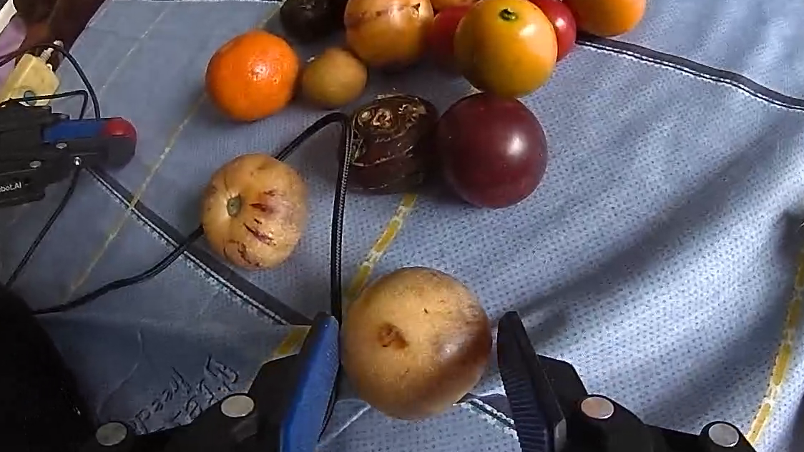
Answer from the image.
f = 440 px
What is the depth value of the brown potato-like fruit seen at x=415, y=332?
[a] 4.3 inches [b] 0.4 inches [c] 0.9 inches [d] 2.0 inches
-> [a] 4.3 inches
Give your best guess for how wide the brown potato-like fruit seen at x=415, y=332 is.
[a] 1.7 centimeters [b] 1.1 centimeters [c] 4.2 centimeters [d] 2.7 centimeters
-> [c] 4.2 centimeters
